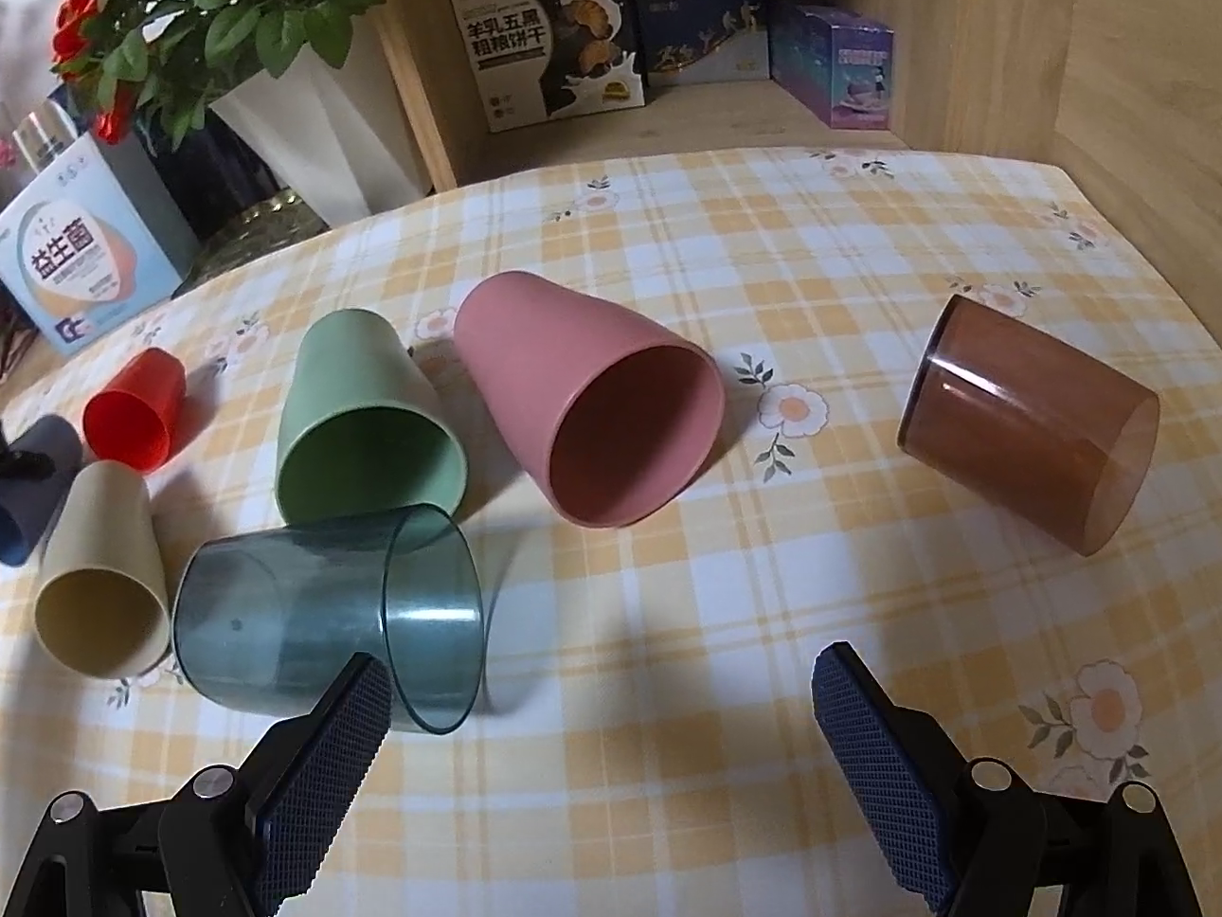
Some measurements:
Suppose an object were set at the exact midpoint of the green cup located at (367, 440) and the red cup located at (130, 419). Would it show up left of the green cup located at (367, 440) in the image?
=> Yes
Which way would a fan aimed from the red cup located at (130, 419) at the green cup located at (367, 440) push the air, right or left as seen by the camera?
=> Right
